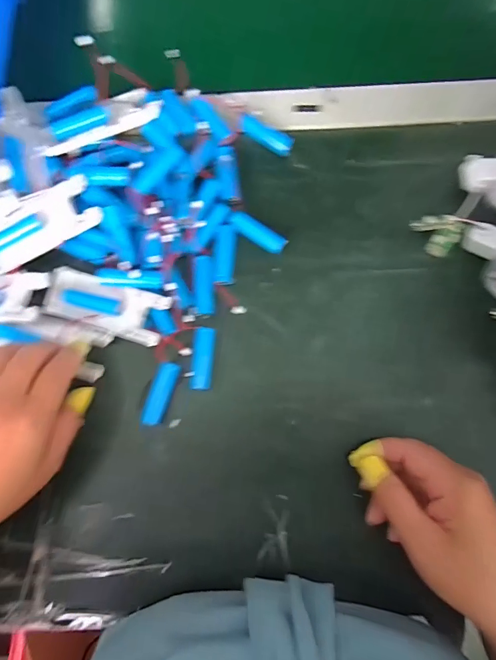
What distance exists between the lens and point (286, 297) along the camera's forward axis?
33.6 centimetres

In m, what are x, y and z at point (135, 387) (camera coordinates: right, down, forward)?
(-0.094, 0.048, 0.326)

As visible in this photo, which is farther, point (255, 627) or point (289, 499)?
point (289, 499)

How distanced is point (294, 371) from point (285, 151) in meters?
0.198

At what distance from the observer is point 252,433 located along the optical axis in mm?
324

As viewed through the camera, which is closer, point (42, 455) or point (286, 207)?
point (42, 455)

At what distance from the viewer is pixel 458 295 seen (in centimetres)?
32.9

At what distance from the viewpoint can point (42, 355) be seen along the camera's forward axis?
0.915ft

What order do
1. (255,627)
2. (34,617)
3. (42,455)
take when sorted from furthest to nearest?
(34,617) > (42,455) > (255,627)

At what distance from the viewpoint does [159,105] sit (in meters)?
0.347

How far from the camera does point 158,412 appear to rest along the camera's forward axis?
31.2 centimetres

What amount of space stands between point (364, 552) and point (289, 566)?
5.6 cm

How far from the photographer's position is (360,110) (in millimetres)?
364

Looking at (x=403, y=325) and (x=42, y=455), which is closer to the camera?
(x=42, y=455)

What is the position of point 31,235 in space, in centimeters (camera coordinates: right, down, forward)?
(-17.9, -7.8, 32.2)

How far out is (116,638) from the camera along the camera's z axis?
257 mm

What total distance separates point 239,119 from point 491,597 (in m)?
0.395

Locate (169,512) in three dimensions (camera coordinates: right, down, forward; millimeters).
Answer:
(-63, 146, 310)

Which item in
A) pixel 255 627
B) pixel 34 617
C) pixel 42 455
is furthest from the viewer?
pixel 34 617

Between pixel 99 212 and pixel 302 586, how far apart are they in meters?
0.316

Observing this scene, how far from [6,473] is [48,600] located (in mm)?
124

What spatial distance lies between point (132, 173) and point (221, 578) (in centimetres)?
32.7

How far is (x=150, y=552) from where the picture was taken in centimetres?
30.0
